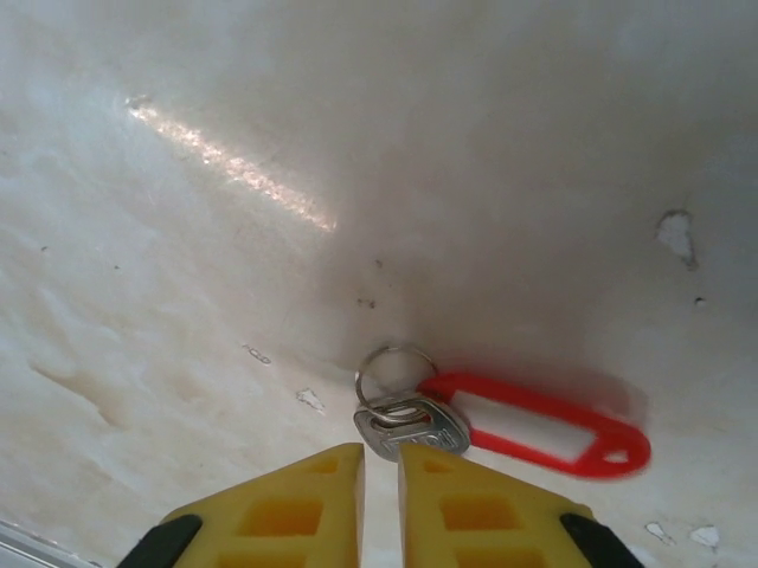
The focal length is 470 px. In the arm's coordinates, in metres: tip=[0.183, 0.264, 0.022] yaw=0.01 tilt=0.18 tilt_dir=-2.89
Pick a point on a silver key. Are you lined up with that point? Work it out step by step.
Silver key: at (410, 428)
Spot straight below the gripper: (392, 417)
Error right in the picture ≈ 0.004 m
Error up in the picture ≈ -0.002 m
Picture right, in the arm's axes = (cos(yaw), sin(yaw)) = (cos(0.01), sin(0.01)) = (1.000, 0.010)
Picture up, in the arm's axes = (-sin(yaw), cos(yaw)) = (-0.010, 1.000)
Move = error right * picture right + error up * picture up = 0.004 * (1.000, 0.010) + (-0.002) * (-0.010, 1.000) = (0.004, -0.002) m
Target = tip + move = (0.183, 0.264) + (0.004, -0.002) = (0.187, 0.262) m
Distance to move = sqrt(0.004^2 + (-0.002)^2) = 0.004 m
Lined up (within 0.02 m)? 0.004 < 0.02, so yes
